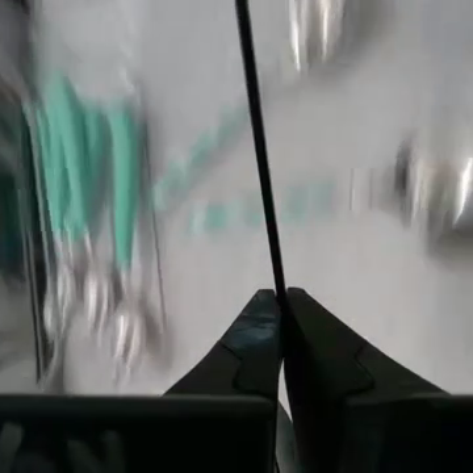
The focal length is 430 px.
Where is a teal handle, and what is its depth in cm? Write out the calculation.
Pixel: (124, 130)
Opposite edges: (123, 104), (131, 261)
Apparent size = sqrt((131 - 123)**2 + (261 - 104)**2) = 157 px
True size ~ 10.8 cm
Depth = focal length * true size / apparent size = 430 * 10.8 / 157 = 29.6 cm
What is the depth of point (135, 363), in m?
0.299
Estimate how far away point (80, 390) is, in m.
0.380
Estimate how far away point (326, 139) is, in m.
0.206
